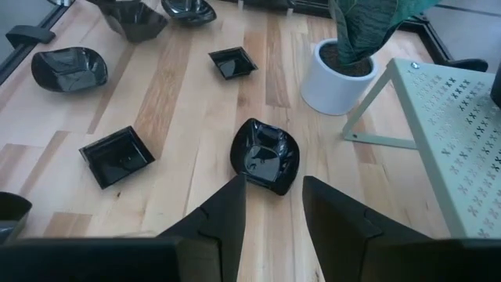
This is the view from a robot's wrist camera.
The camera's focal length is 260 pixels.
<question>How wide is the leaf-shaped plate near x=266, y=157, for grasping purposes?</question>
<answer>The leaf-shaped plate near x=266, y=157: about 8.5 centimeters.</answer>
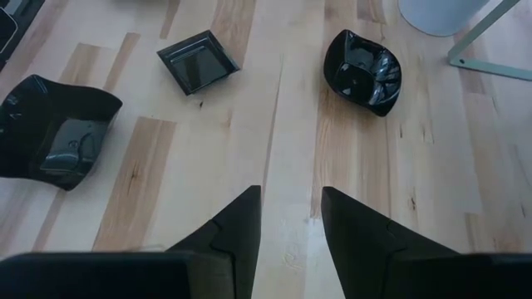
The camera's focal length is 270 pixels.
<question>How wide is the curled leaf-like black plate near x=364, y=70, for grasping purposes?</question>
<answer>The curled leaf-like black plate near x=364, y=70: about 8.4 centimeters.</answer>
